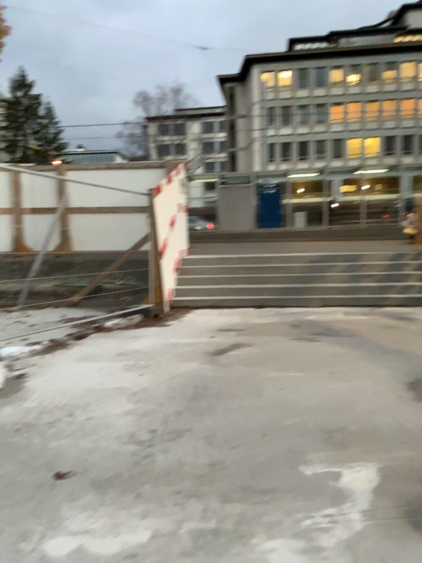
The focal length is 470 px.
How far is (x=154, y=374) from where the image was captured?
438 cm

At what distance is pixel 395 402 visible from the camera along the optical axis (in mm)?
3578

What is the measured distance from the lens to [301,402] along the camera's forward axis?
3639mm

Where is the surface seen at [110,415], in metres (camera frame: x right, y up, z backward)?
(-0.75, -1.05, -3.51)

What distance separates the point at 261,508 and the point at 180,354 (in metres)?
2.68

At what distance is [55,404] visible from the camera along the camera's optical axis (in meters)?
3.75

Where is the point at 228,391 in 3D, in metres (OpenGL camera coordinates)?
(0.15, -0.97, -3.91)

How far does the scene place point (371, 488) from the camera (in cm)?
250

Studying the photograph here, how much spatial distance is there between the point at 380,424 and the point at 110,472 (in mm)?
1837

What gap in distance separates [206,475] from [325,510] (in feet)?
2.27

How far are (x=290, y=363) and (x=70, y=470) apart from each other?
2417 millimetres

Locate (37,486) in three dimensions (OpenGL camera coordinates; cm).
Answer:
(-97, -118, -263)

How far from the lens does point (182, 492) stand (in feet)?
8.28

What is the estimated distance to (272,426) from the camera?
326cm

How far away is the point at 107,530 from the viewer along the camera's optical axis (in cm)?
224

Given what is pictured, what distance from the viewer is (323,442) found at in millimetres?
3020
